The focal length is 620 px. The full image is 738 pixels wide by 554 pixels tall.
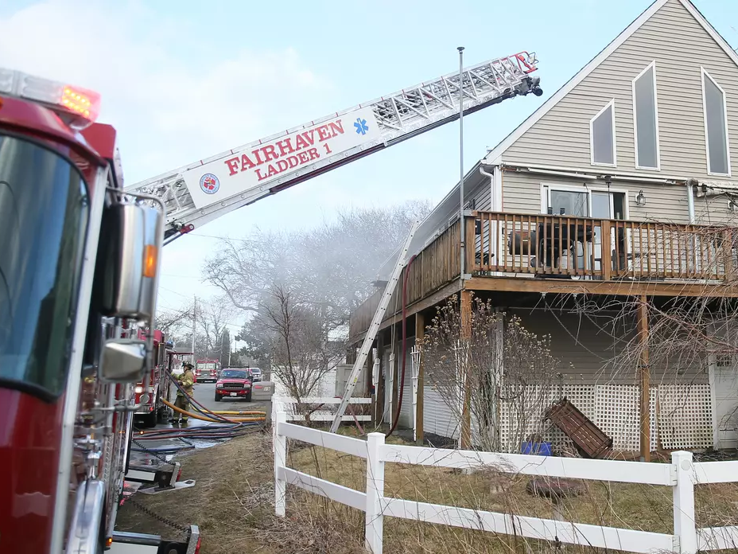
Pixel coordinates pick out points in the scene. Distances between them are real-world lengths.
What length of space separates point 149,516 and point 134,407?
4955 millimetres

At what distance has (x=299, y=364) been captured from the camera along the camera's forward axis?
1512 centimetres

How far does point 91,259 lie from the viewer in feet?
8.96

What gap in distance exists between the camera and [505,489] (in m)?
4.38

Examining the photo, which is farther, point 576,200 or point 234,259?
point 234,259

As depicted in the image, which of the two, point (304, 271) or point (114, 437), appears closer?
point (114, 437)

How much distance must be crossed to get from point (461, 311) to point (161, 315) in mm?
59924

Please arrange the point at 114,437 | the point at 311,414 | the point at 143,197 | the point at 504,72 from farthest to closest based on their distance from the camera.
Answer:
1. the point at 504,72
2. the point at 311,414
3. the point at 114,437
4. the point at 143,197

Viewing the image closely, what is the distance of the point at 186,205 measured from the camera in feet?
37.4

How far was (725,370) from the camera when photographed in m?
12.4

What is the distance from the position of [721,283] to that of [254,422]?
1339 centimetres

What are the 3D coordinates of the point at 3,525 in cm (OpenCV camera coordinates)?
(-128, 87, 215)

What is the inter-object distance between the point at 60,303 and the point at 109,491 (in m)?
2.21

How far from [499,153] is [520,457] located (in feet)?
30.5

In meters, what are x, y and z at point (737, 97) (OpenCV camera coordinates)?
(8.39, -4.08, 14.20)

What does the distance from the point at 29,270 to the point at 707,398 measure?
42.3ft

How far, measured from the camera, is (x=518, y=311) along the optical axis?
1226 cm

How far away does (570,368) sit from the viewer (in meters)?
12.5

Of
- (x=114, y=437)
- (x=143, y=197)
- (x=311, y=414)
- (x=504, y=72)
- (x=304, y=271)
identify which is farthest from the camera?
(x=304, y=271)

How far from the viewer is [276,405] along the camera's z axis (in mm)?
7550

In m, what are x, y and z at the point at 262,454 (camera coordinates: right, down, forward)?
(-1.87, 3.09, 10.80)

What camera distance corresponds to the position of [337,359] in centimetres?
3442
